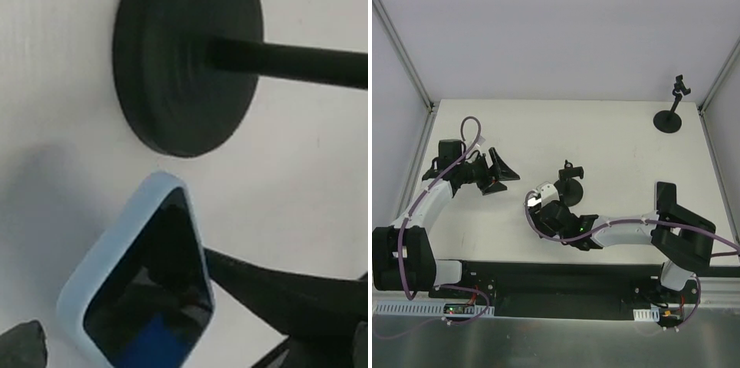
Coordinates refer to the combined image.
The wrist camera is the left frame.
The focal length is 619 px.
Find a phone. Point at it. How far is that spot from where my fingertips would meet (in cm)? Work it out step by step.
Where the fingertips would meet: at (198, 335), depth ≈ 14.9 cm
Phone: at (143, 284), depth ≈ 26.0 cm
Forward = object depth - fingertip depth = 26.0 - 14.9 = 11.1 cm
Right of the fingertips ≈ -2.4 cm
Down from the fingertips ≈ -0.9 cm
Straight-line distance = √(forward² + right² + down²) = √(11.1² + (-2.4)² + (-0.9)²) = 11.4 cm
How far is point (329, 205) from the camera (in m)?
0.54
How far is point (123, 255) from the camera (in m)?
0.23
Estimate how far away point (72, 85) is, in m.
0.28
